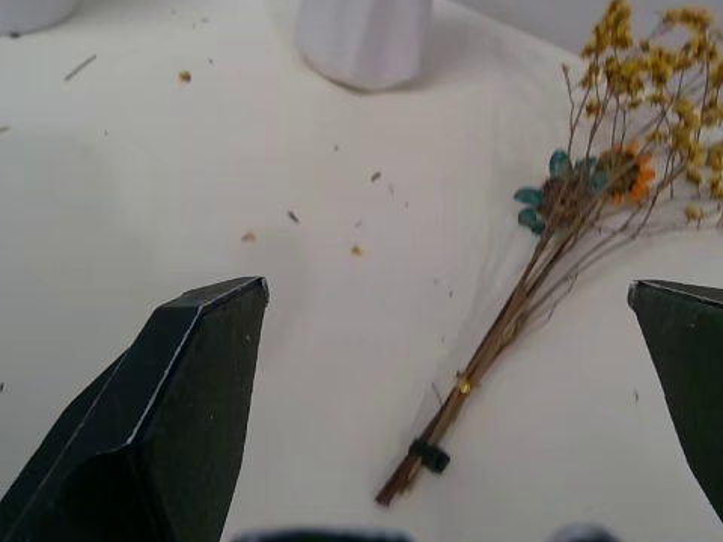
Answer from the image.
Taking the spot at pixel x=701, y=449 as the closer one, how much farther is the spot at pixel x=374, y=18? Answer in inches. -> 9.0
I'd like the distance from the camera to the spot at pixel x=225, y=360. Answer in inches. -> 3.3
I'd like to know the distance between the spot at pixel x=173, y=312 and the spot at pixel x=225, y=360. Answer in inches. -> 0.4
What is the true 3D distance from the spot at pixel x=374, y=18 to the spot at pixel x=502, y=356? Answer in inches. -> 7.4
The spot at pixel x=502, y=356 is how far from the camera? Answer in inches. -> 10.2
what is distance of the spot at pixel x=494, y=225 to the camera
Answer in inches. -> 11.9
